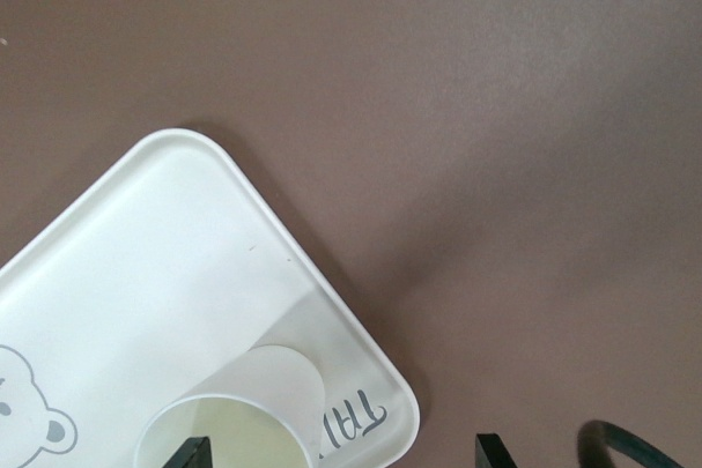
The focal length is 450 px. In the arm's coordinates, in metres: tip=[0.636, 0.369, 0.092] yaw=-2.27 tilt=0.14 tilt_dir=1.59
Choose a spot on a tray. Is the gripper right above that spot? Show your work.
Tray: at (168, 272)
Going straight down, the gripper lands at: (368, 352)
Error right in the picture ≈ -0.112 m
Error up in the picture ≈ 0.045 m
Picture right, in the arm's axes = (cos(yaw), sin(yaw)) = (cos(-2.27), sin(-2.27)) = (-0.644, -0.765)
Picture up, in the arm's axes = (-sin(yaw), cos(yaw)) = (0.765, -0.644)
Move = error right × picture right + error up × picture up = -0.112 × (-0.644, -0.765) + 0.045 × (0.765, -0.644) = (0.107, 0.057) m
Target = tip + move = (0.636, 0.369) + (0.107, 0.057) = (0.743, 0.426) m
Distance to move = √(0.107² + 0.057²) = 0.121 m
Lined up (within 0.02 m)? 0.121 ≥ 0.02, so no
